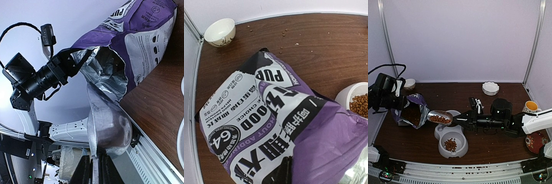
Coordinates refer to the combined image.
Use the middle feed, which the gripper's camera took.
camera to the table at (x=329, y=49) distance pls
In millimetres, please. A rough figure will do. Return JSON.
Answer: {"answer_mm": 389}
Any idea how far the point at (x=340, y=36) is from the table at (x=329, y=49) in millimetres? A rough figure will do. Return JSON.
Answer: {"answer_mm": 96}
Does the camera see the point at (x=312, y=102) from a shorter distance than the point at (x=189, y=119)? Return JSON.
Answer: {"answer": true}
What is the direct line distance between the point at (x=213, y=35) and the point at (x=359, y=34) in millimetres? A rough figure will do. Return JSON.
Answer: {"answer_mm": 573}
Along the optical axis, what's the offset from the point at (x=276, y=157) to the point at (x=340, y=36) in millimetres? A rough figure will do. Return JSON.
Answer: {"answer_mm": 297}
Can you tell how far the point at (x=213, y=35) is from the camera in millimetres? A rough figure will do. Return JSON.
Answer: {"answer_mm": 414}
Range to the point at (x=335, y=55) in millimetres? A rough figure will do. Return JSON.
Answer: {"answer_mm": 380}
